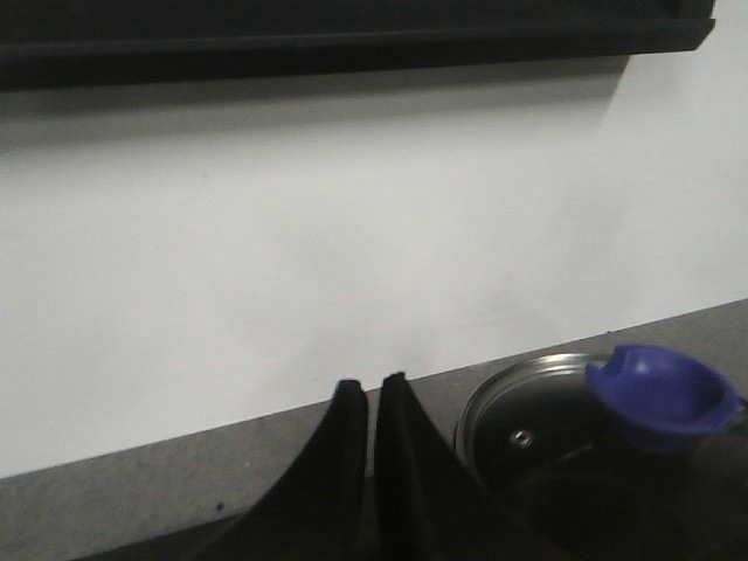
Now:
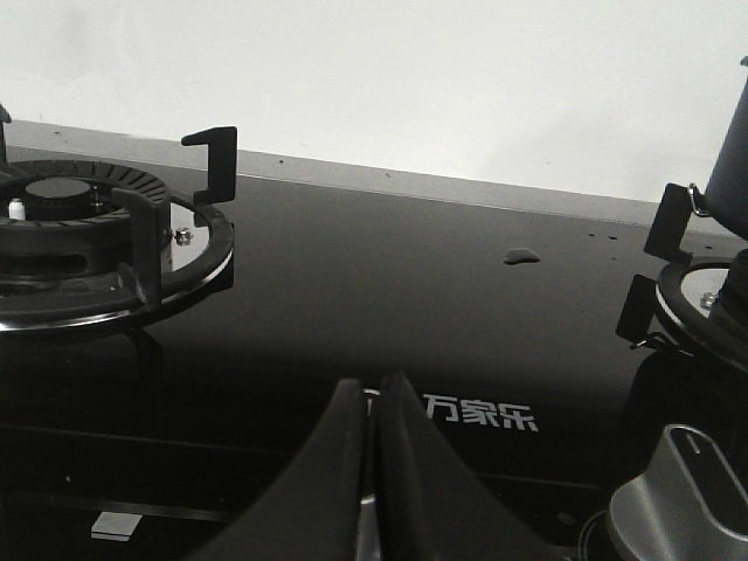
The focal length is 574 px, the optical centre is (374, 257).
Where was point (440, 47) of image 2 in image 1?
[154, 323]
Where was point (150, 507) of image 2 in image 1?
out of view
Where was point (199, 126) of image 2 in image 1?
out of view
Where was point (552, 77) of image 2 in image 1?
[293, 311]
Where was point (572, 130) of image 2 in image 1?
[331, 348]
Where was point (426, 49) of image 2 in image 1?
[138, 330]
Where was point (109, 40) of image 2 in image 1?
out of view
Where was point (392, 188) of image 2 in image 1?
[142, 507]
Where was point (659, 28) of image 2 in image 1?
[387, 240]
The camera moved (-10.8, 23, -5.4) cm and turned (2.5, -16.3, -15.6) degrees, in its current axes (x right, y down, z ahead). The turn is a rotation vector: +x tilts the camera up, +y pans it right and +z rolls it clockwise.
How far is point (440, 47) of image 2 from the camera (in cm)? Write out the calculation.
In image 1: (154, 323)
Lens distortion: small
Without the rotation = (154, 323) rotated by (-2.5, 16.3, 15.6) degrees = (313, 307)
Parallax in y = 307 - 47 = 260 px
Pixels from centre = 307 - 257 = 50 px
Depth = (focal length × move down - pixels from centre × move ahead) / parallax = (574 × 23 - 50 × (-5.4)) / 260 = (13202 - (-270)) / 260 = 13472 / 260 = 51.8 cm
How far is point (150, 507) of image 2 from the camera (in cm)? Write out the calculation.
In image 1: out of view, so can't triangulate
Estimated depth ≈ 18.1 cm
